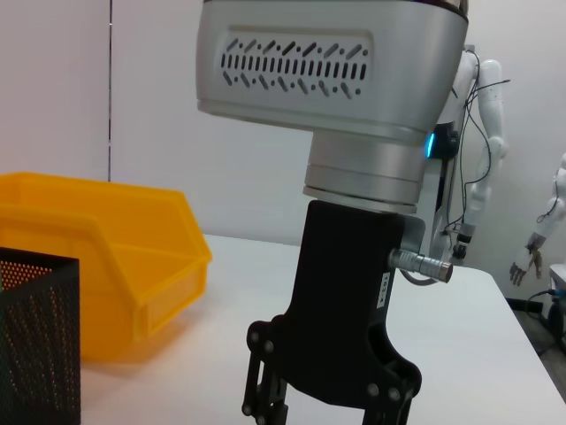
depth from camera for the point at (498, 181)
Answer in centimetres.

approx. 252.3 centimetres

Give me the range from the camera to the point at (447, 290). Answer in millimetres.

approx. 660 millimetres

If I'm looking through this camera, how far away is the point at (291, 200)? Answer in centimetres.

approx. 82.5 centimetres

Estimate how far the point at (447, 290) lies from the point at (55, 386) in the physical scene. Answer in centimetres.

approx. 48.2 centimetres

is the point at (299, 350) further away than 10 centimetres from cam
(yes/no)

yes

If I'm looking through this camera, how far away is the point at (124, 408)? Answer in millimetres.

approx. 368 millimetres

